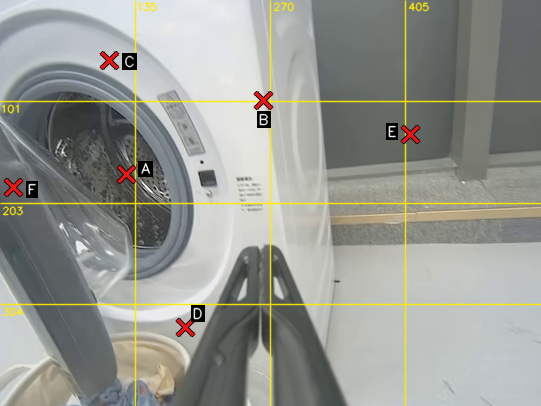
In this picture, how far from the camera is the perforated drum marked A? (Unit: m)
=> Roughly 0.849 meters
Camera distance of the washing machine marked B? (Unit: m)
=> Roughly 0.378 meters
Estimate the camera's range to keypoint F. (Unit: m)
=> Roughly 0.230 meters
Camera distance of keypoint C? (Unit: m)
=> Roughly 0.415 meters
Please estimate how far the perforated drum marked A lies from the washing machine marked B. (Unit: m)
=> Roughly 0.594 meters
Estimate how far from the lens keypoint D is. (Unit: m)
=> Roughly 0.564 meters
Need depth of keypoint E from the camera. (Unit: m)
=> Roughly 1.250 meters
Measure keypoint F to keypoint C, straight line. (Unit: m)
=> Roughly 0.252 meters
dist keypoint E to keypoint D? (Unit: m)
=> Roughly 1.058 meters
